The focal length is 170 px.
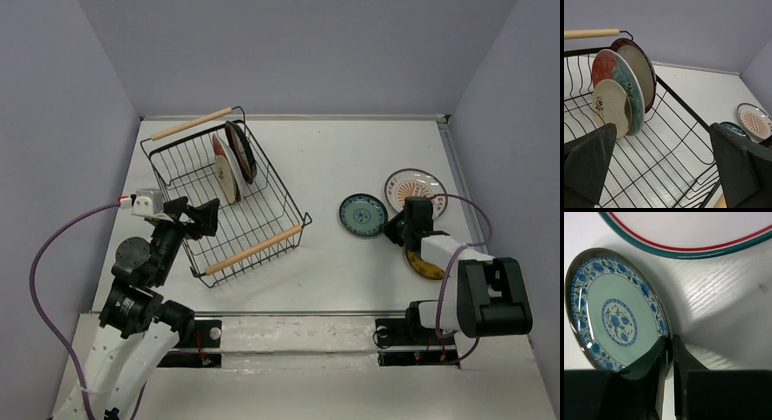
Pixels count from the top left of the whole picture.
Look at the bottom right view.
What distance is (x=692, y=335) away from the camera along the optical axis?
0.145 meters

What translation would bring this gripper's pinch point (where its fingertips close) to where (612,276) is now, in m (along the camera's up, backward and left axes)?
(0.058, -0.019, 0.056)

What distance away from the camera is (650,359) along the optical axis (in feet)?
0.305

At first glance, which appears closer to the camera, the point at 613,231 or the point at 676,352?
the point at 676,352

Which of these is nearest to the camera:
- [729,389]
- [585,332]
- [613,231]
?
[729,389]

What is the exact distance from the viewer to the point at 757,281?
0.108 m

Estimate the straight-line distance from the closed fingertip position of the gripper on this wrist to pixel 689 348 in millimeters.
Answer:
19

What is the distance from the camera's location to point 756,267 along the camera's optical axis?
4.16 inches

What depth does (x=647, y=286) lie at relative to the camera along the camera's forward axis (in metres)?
0.146

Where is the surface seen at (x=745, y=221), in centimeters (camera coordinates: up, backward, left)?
(5.8, -10.1, -4.7)

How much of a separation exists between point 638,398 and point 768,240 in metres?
0.108

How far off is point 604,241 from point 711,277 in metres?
0.111

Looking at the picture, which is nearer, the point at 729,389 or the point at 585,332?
the point at 729,389

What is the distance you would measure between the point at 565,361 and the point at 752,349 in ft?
0.944

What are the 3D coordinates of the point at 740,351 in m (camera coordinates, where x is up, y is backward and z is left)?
(-0.027, -0.128, -0.055)

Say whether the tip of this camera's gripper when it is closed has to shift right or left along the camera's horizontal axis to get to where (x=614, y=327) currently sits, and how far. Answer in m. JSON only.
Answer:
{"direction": "left", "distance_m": 0.063}

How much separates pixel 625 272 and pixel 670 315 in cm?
5.6

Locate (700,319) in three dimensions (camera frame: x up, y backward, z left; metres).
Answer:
(-0.003, -0.137, -0.026)

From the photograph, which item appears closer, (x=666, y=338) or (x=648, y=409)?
(x=648, y=409)

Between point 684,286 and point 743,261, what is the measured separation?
0.047 meters

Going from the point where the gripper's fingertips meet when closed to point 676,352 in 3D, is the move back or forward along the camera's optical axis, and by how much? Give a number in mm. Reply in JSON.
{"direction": "back", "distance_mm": 42}

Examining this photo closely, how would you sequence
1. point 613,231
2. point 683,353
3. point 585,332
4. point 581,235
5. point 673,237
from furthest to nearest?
point 585,332 > point 581,235 > point 613,231 > point 673,237 > point 683,353

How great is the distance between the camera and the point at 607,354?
220 mm

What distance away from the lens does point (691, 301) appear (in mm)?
137

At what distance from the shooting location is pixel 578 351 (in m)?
0.256

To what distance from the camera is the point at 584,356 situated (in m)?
0.253

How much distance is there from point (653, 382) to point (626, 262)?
0.104 meters
